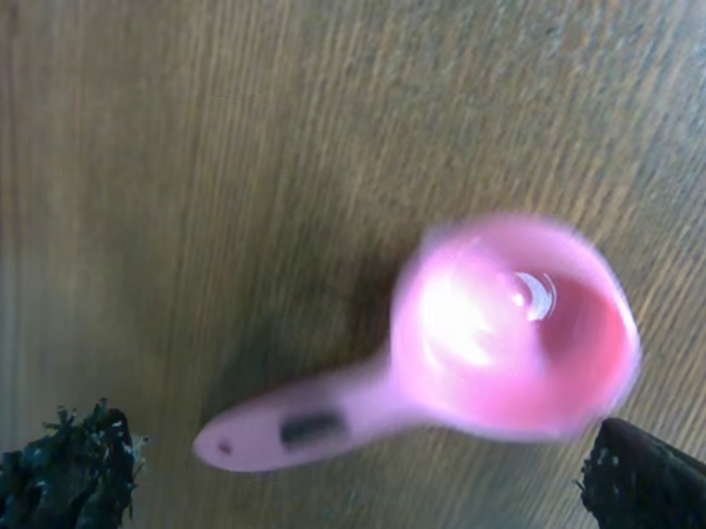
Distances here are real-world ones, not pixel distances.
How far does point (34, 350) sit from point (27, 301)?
2.1 cm

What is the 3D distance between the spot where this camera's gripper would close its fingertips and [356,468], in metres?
0.056

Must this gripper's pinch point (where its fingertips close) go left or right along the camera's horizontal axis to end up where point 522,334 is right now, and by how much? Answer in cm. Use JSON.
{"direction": "right", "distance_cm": 3.7}

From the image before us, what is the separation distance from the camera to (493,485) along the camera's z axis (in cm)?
12.8

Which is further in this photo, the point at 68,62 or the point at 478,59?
the point at 68,62

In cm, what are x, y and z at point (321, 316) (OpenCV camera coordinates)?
(-0.9, 1.5, 13.6)

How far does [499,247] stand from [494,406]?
38 millimetres

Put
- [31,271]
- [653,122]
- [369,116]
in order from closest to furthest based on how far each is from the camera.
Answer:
[653,122]
[369,116]
[31,271]

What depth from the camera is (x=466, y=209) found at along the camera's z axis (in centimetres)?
11.3

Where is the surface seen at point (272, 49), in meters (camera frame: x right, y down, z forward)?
(-0.020, -0.055, 0.122)

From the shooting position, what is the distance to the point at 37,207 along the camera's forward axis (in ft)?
0.558

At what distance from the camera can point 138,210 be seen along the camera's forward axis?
0.152 meters

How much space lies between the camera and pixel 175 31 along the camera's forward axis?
13.1cm

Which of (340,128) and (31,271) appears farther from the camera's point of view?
(31,271)

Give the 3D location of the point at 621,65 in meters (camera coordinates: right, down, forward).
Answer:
(0.054, -0.040, 0.094)

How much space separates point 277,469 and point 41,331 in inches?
4.24

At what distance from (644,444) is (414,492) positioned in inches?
3.04

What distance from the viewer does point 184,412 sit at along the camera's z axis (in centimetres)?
16.7

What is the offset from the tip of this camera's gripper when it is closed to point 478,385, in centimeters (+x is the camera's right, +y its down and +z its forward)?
(2.8, -0.6, 1.9)

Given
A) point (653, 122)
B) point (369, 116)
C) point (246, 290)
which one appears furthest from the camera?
point (246, 290)

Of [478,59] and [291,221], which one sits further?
[291,221]

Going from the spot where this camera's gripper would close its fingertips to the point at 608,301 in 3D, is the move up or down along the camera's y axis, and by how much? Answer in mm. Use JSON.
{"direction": "up", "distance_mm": 26}

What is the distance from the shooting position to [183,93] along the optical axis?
0.135 m

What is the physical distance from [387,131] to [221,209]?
55mm

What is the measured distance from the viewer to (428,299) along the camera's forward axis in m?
0.113

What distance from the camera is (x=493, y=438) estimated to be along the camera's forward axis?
125 mm

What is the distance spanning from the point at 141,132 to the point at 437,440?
124 mm
